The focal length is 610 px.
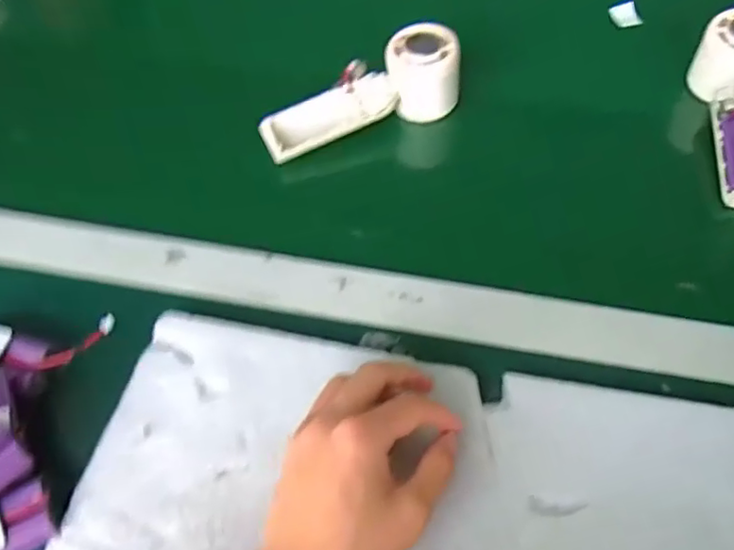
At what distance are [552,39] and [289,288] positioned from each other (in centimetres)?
41.4

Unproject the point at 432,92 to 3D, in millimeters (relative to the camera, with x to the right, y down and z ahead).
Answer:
(53, -147, 490)

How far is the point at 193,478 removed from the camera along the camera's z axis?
34.7cm

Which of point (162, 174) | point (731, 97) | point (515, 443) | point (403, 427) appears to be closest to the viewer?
point (403, 427)

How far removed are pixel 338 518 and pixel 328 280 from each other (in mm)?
183

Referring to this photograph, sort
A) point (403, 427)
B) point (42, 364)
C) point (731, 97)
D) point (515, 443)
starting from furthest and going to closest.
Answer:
point (731, 97) > point (42, 364) > point (515, 443) > point (403, 427)

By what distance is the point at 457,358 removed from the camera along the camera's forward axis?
0.379m

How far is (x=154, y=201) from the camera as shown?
0.586 m

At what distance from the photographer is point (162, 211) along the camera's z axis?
58.6cm

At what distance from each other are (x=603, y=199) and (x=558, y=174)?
0.180ft

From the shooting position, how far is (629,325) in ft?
1.258

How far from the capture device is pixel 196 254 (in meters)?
0.449

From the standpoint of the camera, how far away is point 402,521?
0.287m

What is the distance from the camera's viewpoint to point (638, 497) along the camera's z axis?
0.318 meters

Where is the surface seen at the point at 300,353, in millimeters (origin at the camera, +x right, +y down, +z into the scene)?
(-41, 50, 392)

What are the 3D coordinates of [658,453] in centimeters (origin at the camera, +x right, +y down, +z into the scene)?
(16.5, 10.1, 32.8)

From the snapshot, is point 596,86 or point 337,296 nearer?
point 337,296

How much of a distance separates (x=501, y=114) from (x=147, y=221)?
381mm

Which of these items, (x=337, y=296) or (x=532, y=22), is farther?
(x=532, y=22)

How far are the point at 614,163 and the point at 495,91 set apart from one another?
152mm

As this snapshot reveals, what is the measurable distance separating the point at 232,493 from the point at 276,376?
0.073 metres

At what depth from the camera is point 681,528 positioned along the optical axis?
0.308m

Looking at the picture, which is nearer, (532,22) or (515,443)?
(515,443)
